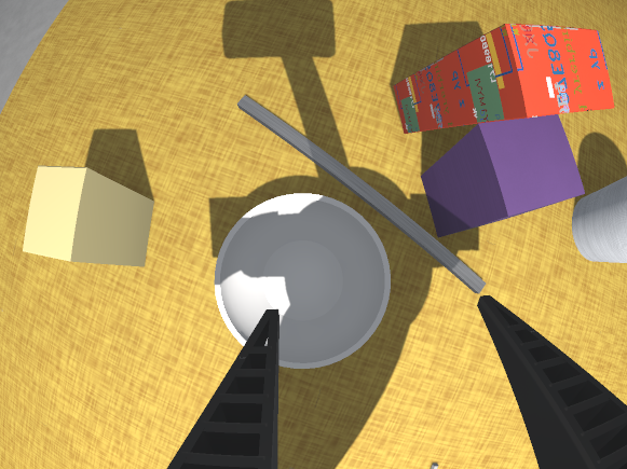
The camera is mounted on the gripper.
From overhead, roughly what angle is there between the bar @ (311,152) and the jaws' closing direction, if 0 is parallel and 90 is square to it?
41°
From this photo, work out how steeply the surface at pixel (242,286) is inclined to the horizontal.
49°
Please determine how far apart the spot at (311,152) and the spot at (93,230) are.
14.9 centimeters
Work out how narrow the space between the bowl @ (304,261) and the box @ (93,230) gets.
6.3 centimeters
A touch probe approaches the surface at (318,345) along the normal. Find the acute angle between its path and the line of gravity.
54°
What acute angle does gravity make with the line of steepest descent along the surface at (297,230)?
46°
